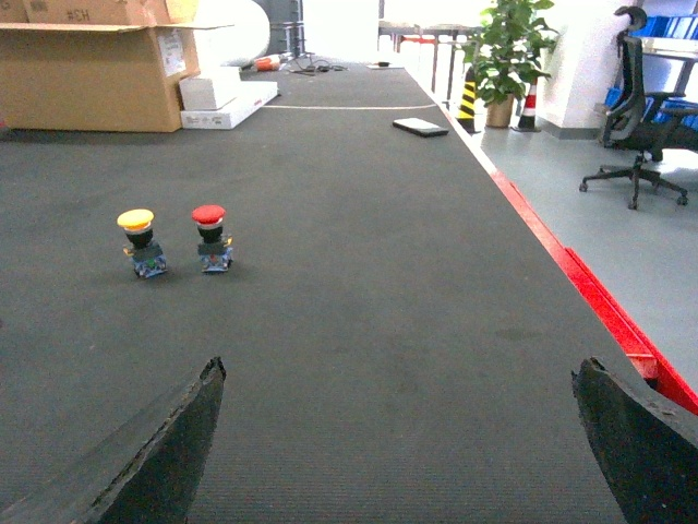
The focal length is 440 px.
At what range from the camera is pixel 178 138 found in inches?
44.10

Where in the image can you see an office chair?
[639,120]

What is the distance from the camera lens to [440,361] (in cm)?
42.3

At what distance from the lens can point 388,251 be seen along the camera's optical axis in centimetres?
61.6

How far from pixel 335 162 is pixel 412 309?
55.5 cm

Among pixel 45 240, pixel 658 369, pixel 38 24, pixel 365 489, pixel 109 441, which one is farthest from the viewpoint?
pixel 38 24

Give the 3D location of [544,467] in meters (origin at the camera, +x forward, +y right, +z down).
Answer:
(0.330, 0.142, 0.150)

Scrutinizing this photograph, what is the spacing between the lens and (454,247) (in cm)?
62.9

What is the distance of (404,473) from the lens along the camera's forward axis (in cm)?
32.6

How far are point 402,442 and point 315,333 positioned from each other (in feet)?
0.503

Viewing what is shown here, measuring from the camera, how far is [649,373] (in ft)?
1.389

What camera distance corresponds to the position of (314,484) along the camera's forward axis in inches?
12.53

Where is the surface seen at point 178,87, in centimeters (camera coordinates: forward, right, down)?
(117.2, -47.6, -48.7)

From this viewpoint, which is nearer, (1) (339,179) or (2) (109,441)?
(2) (109,441)

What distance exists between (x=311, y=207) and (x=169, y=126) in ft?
2.120

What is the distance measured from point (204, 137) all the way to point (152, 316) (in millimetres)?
783

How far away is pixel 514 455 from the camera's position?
0.337 metres

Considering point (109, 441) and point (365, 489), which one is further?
point (365, 489)
